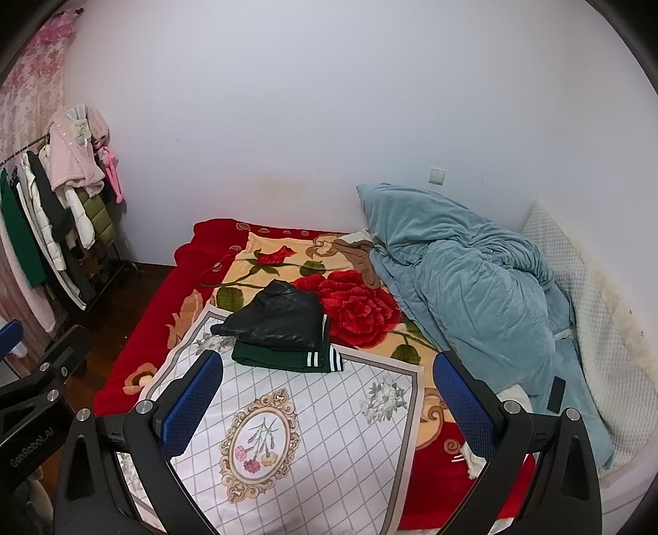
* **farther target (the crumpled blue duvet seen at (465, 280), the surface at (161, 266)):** surface at (161, 266)
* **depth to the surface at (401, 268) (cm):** 105
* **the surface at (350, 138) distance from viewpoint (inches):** 45
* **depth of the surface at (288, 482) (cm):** 51
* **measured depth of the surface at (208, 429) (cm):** 60
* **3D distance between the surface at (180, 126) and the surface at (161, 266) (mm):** 1188
